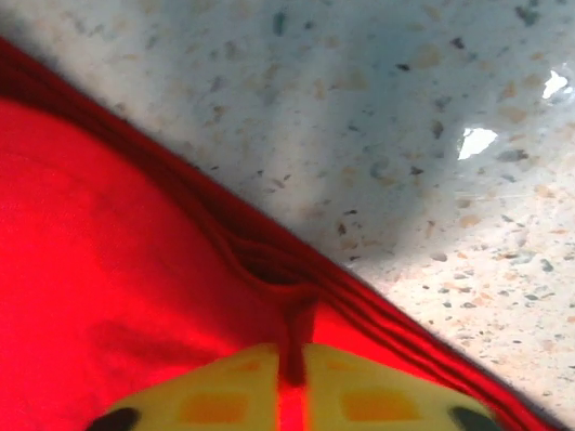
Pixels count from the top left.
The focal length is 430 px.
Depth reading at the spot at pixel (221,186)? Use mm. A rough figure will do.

89mm

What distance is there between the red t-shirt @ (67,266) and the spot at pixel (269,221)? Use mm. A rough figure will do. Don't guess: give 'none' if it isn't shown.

56mm

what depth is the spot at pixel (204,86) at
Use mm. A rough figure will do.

74mm

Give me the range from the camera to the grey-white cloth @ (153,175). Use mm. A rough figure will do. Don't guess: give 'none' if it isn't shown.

none

